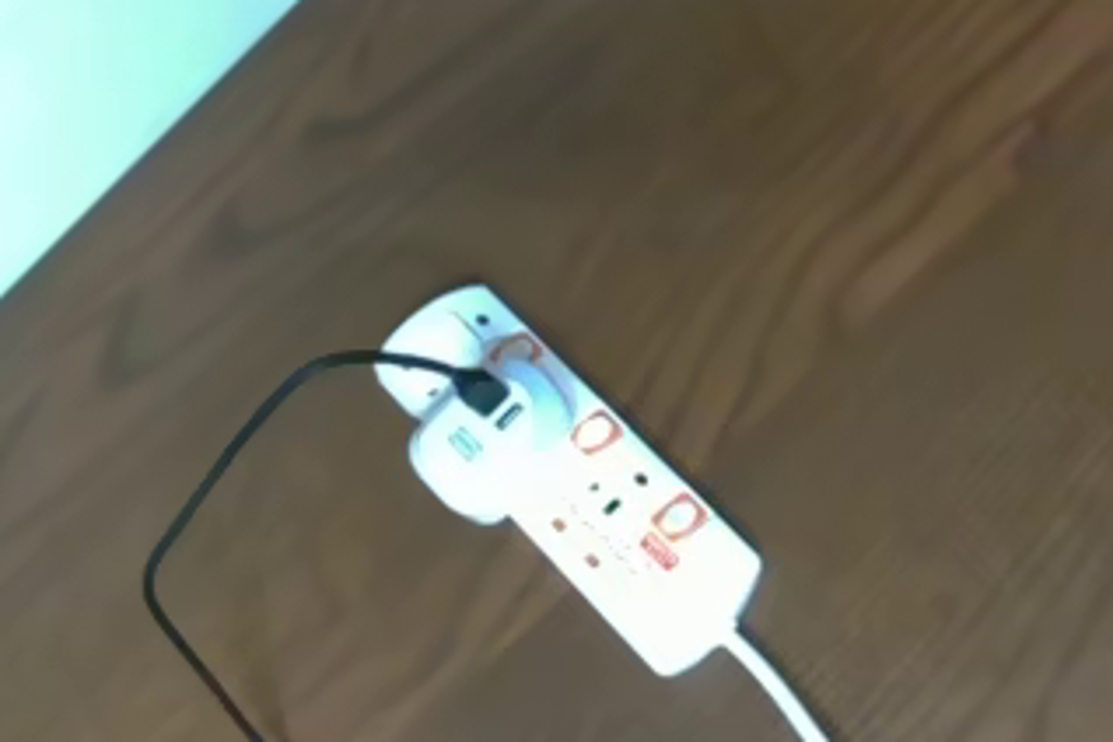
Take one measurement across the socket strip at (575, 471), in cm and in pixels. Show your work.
Actual span: about 6.6 cm
Endpoints: (519, 526), (627, 421)
Span in pixels = sqrt((627 - 519)^2 + (526 - 421)^2) = 151 px
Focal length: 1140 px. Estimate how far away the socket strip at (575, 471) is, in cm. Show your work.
Distance = focal length * actual span / span in pixels = 1140 * 6.6 / 151 = 49.8 cm
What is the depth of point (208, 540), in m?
0.577
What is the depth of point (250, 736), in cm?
54.9
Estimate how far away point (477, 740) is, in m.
0.517
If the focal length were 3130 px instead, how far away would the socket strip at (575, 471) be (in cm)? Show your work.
Distance = focal length * actual span / span in pixels = 3130 * 6.6 / 151 = 136.8 cm
